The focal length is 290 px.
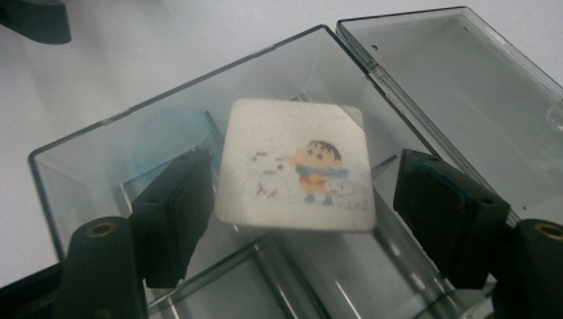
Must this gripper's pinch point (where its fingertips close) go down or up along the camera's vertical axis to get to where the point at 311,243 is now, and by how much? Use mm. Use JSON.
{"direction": "down", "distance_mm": 32}

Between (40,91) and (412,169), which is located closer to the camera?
(412,169)

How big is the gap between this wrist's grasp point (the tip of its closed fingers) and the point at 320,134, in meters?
0.018

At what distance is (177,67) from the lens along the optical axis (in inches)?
6.52

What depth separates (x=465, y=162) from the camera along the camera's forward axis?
14.9 cm

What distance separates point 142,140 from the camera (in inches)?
5.78

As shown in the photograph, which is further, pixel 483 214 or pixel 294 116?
pixel 294 116

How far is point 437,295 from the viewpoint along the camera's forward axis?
12.3 centimetres

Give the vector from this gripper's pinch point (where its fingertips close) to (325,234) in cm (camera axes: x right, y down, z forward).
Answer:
(1.2, 2.8, 1.9)

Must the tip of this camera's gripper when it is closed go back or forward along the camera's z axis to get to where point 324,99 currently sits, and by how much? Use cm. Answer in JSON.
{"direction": "forward", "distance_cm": 4.9}

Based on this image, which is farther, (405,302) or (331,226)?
(405,302)

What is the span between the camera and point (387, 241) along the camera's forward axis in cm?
13.2

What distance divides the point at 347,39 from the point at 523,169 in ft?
0.396

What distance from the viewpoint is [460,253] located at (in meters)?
0.067

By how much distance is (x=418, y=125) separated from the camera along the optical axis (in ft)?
0.514

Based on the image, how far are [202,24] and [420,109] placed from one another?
0.140 meters

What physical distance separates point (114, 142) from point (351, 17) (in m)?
0.160

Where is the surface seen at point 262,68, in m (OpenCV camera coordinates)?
(-0.011, -0.053, 0.167)

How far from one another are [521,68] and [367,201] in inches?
6.09

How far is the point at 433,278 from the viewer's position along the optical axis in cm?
12.6

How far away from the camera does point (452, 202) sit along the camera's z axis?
6.9cm

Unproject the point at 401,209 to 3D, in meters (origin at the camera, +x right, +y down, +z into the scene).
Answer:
(0.038, 0.016, 0.091)

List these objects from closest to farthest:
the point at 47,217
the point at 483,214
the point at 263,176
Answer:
the point at 483,214 → the point at 263,176 → the point at 47,217

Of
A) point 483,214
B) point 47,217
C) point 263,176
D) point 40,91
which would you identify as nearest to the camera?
point 483,214

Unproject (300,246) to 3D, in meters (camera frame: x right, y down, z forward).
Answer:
(0.009, 0.039, 0.129)

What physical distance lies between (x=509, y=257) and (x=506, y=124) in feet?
0.431

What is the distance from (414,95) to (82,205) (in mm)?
181
